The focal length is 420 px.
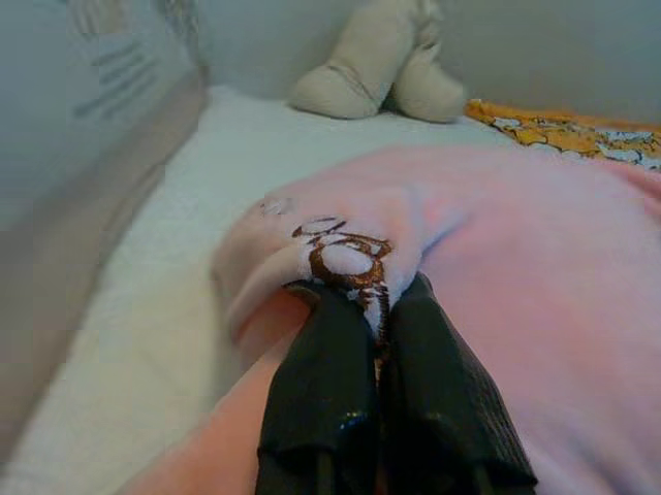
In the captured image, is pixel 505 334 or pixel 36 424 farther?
pixel 36 424

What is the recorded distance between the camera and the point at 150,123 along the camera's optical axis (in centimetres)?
67.1

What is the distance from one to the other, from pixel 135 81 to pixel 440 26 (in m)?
0.77

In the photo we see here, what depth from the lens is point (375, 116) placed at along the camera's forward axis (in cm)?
109.0

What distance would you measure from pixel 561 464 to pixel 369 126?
38.50 inches

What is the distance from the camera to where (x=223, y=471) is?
7.0 centimetres

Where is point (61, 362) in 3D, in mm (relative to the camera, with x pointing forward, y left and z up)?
(316, 205, -85)

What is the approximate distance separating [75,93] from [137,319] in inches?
10.91

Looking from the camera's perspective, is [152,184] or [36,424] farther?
[152,184]

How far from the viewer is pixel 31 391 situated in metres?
0.29

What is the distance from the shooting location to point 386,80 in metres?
1.06

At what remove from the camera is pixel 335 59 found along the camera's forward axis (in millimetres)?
1054

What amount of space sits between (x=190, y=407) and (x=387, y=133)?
2.625ft

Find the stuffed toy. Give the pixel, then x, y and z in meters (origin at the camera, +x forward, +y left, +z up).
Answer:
(377, 62), at (1.026, -0.104, 0.456)

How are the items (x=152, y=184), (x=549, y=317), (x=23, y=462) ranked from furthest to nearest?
1. (x=152, y=184)
2. (x=23, y=462)
3. (x=549, y=317)

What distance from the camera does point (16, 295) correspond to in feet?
1.05

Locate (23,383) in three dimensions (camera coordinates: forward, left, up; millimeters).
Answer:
(284, 210, -90)

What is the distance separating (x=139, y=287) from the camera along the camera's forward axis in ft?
1.32
